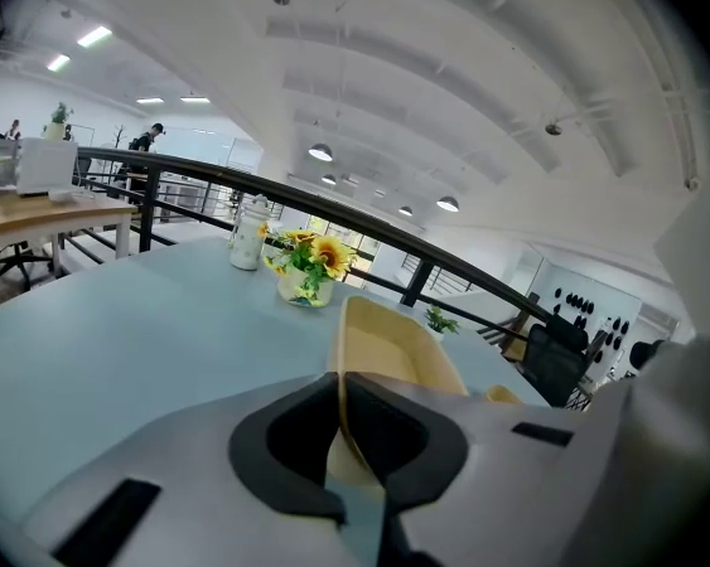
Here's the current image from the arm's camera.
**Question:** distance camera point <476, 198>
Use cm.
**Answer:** Approx. 440 centimetres.

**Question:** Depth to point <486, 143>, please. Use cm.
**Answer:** Approx. 290 centimetres.

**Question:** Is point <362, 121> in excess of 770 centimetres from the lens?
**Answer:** No.

